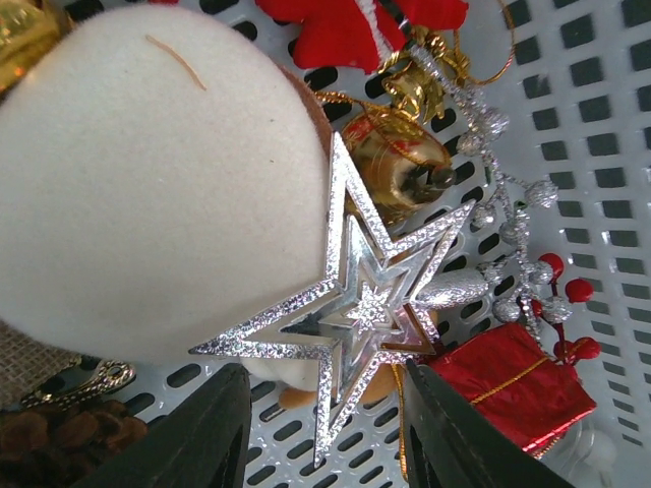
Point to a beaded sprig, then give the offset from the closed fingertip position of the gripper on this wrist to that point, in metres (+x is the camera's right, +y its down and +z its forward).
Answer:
(509, 225), offset (0.061, -0.040, 0.039)

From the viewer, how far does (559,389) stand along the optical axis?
0.372 ft

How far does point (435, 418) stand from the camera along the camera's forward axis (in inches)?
2.72

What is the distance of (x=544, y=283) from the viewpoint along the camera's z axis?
140 mm

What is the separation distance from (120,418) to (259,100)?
0.292 ft

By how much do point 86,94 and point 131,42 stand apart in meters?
0.01

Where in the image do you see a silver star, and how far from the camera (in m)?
(356, 306), 0.107 m

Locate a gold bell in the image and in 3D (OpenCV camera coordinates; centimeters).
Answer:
(392, 153), at (1.7, -2.4, 10.1)

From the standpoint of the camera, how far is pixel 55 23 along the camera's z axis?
0.07 meters

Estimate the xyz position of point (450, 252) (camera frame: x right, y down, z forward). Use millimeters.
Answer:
(43, 2, 140)

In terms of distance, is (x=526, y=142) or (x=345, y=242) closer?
(x=345, y=242)

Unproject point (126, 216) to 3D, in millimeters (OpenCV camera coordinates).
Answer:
(-38, -6, 76)

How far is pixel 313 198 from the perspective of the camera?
3.64 inches

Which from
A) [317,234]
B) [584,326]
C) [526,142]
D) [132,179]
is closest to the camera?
[132,179]

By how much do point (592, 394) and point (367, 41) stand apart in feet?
0.56

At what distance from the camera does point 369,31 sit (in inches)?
4.05

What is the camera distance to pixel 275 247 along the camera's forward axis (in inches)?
3.59

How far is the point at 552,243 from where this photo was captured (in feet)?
0.47

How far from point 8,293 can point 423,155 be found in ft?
0.30

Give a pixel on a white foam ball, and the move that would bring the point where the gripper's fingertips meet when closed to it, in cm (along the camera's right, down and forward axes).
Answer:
[154,183], offset (-3.4, -4.5, -2.0)

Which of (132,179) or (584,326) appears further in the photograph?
(584,326)
